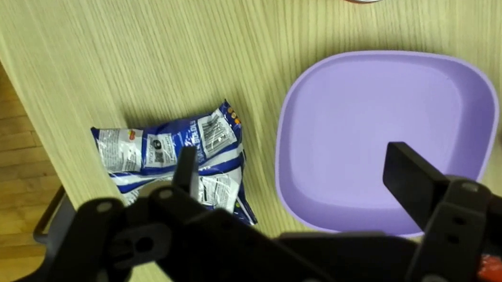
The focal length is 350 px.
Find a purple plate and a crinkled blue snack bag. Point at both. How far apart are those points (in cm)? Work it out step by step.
Purple plate: pixel (374, 97), depth ≈ 32.4 cm
Crinkled blue snack bag: pixel (137, 150), depth ≈ 32.3 cm
Gap across the image ≈ 22.6 cm
Depth gap = 32.4 - 32.3 = 0.1 cm
Total distance = sqrt(gap across the image^2 + depth gap^2) = sqrt(22.6^2 + 0.1^2) = 22.6 cm
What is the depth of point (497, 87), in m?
0.31
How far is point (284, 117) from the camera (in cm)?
31.2
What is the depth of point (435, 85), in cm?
31.4
